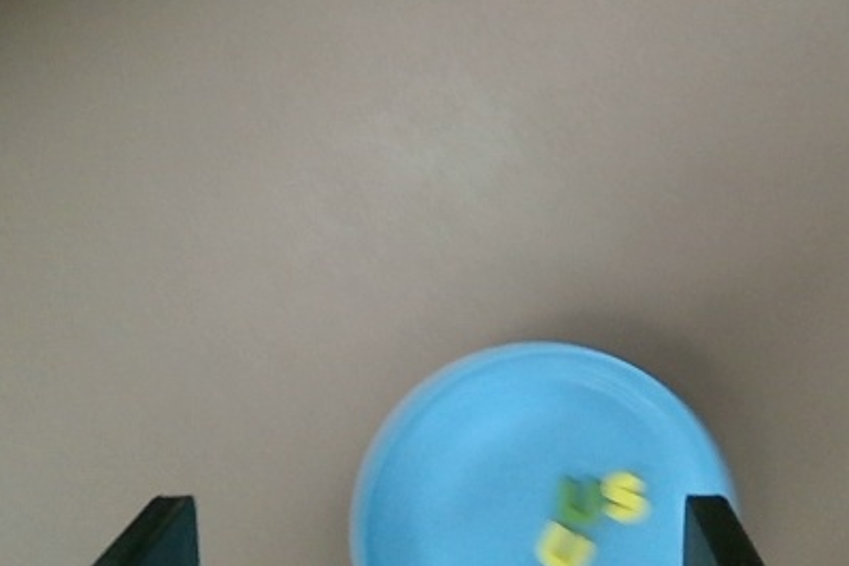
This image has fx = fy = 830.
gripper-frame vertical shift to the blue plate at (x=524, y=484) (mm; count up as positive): -115
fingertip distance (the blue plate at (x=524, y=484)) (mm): 297
